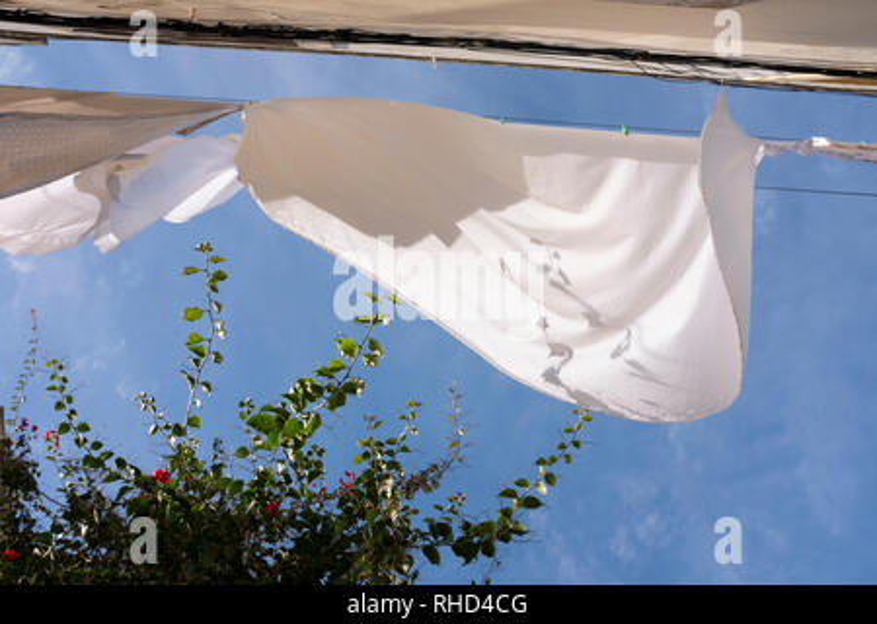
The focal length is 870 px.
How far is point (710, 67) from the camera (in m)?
4.64
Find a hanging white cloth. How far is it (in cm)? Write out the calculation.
Position in the image: (534, 238)
Endpoints: (242, 141), (745, 312)
Size in the image = √((745 − 242)² + (312 − 141)²) = 531 px
True size ≈ 210.0 cm
Depth = focal length × true size ÷ size in the image = 870 × 210.0 ÷ 531 = 344.1 cm
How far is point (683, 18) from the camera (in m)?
4.13
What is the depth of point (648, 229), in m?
3.40
